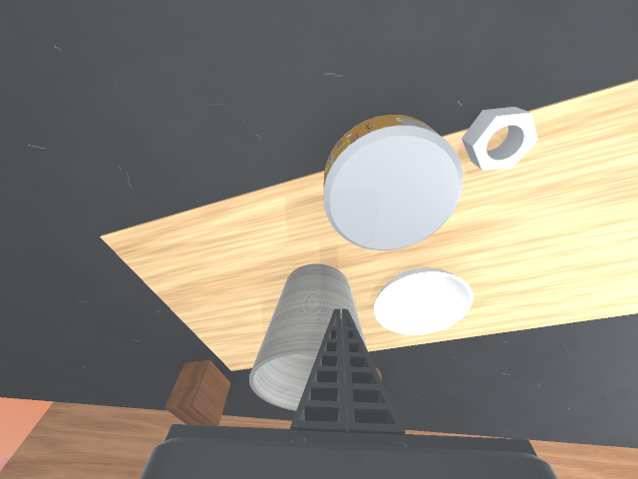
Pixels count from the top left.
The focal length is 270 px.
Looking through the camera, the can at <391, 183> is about 15.6 cm away.
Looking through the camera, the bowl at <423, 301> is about 26.3 cm away.
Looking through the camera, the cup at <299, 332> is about 17.3 cm away.
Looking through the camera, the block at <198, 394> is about 32.0 cm away.
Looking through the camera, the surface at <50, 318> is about 30.8 cm away.
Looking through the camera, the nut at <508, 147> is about 16.8 cm away.
